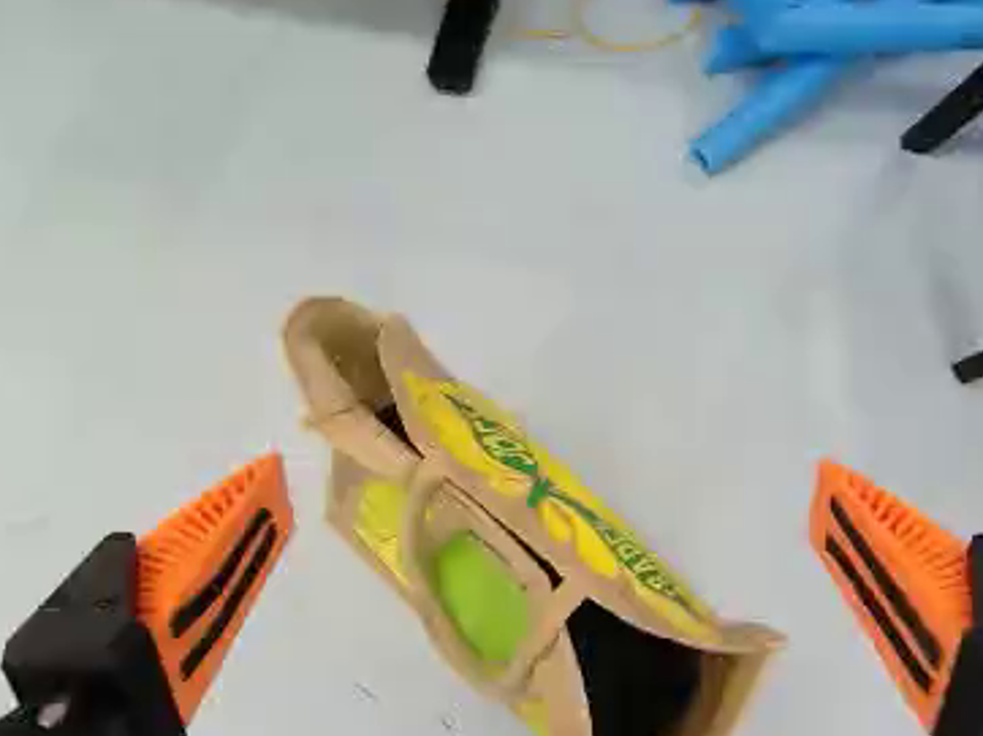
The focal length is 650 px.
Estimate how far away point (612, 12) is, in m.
1.036
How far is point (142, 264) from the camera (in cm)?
88.4
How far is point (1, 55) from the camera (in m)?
0.989
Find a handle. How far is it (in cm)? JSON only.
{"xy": [547, 604], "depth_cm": 47.3}
